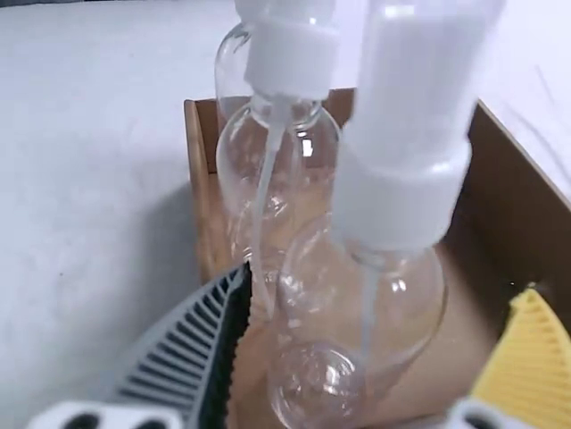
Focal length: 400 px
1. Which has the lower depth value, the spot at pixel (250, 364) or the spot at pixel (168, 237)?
The spot at pixel (250, 364).
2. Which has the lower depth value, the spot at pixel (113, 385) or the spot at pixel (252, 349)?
The spot at pixel (113, 385).
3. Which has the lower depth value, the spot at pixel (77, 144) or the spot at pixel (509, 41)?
The spot at pixel (77, 144).
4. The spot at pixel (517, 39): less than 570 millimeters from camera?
Yes.
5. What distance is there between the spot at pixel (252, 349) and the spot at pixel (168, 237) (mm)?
82 millimeters.
